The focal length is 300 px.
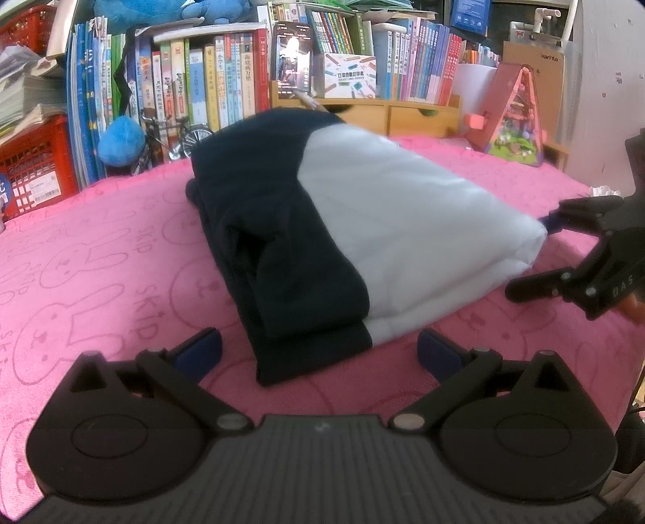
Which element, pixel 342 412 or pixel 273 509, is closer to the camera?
pixel 273 509

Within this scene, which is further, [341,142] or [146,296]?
[341,142]

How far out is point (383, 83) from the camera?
555mm

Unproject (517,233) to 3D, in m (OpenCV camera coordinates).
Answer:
(0.139, -0.019, 0.180)

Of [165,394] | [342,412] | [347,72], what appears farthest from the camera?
[347,72]

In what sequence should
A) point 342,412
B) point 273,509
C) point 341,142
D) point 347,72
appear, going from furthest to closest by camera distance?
point 347,72 > point 341,142 > point 342,412 > point 273,509

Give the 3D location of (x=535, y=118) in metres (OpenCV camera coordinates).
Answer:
(0.471, -0.314, 0.485)

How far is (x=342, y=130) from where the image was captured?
28.4 centimetres

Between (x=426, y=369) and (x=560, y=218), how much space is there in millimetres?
216

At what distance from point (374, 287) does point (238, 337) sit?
0.076 metres

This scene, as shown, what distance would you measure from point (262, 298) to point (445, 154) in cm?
51.5

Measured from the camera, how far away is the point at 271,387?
0.128 m

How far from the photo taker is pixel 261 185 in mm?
193

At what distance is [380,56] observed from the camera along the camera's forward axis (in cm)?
52.8

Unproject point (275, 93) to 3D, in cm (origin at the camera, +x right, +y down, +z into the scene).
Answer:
(-8.1, -29.0, 46.2)

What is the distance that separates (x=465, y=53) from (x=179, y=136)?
695 mm

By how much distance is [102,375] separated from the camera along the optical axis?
0.065 meters

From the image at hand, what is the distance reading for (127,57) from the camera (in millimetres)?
316

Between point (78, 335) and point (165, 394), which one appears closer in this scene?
point (165, 394)

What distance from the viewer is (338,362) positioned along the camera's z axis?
14.1 cm

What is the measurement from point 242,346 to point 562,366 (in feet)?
0.465

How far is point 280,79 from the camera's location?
48.1cm

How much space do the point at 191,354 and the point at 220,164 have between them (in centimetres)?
17.0
